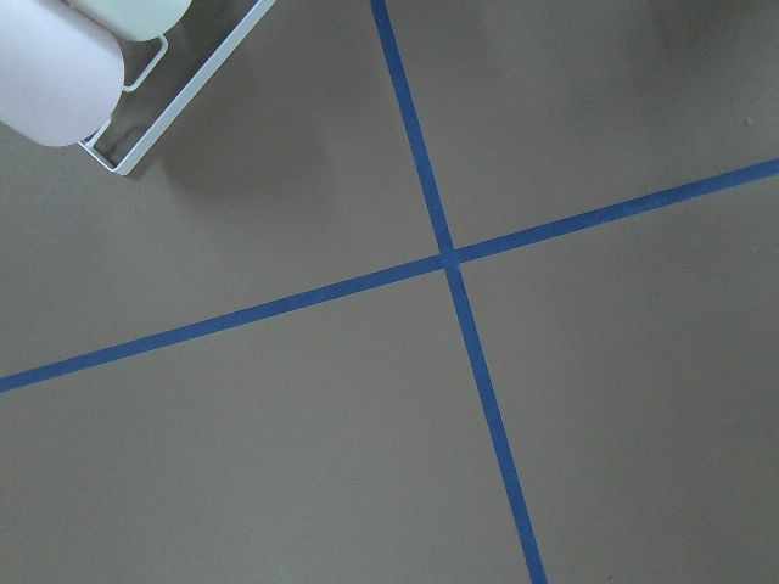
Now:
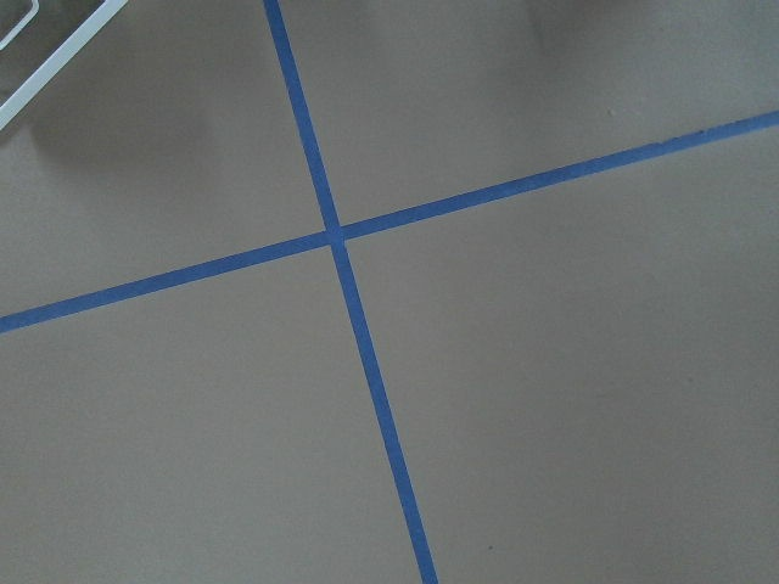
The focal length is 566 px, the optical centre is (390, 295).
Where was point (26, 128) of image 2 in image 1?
[159, 160]
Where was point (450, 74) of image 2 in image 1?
[569, 89]
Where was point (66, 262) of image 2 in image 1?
[196, 287]
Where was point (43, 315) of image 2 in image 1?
[176, 337]
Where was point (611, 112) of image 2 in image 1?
[748, 121]
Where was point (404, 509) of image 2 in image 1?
[520, 535]
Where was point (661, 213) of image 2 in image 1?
out of view
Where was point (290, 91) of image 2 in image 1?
[404, 115]
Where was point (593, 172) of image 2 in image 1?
[727, 186]
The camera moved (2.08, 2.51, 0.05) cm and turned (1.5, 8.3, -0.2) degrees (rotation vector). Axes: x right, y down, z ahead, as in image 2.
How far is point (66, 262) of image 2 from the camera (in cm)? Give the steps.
In image 1: (196, 287)
Lens distortion: small
Corrected for the turn = (196, 287) rotated by (-1.5, -8.3, 0.2) degrees = (99, 301)
Disparity in y = 301 - 262 = 39 px
Pixels from centre = 301 - 295 = 6 px
Depth = (focal length × move down - pixels from centre × move ahead) / disparity = (566 × 2.51 - 6 × 0.05) / 39 = (1420.66 - 0.3) / 39 = 1420.36 / 39 = 36.4 cm
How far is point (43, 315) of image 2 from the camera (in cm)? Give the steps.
In image 1: (176, 337)
Lens distortion: small
Corrected for the turn = (176, 337) rotated by (-1.5, -8.3, 0.2) degrees = (75, 354)
Disparity in y = 354 - 315 = 39 px
Pixels from centre = 354 - 295 = 59 px
Depth = (focal length × move down - pixels from centre × move ahead) / disparity = (566 × 2.51 - 59 × 0.05) / 39 = (1420.66 - 2.95) / 39 = 1417.71 / 39 = 36.4 cm
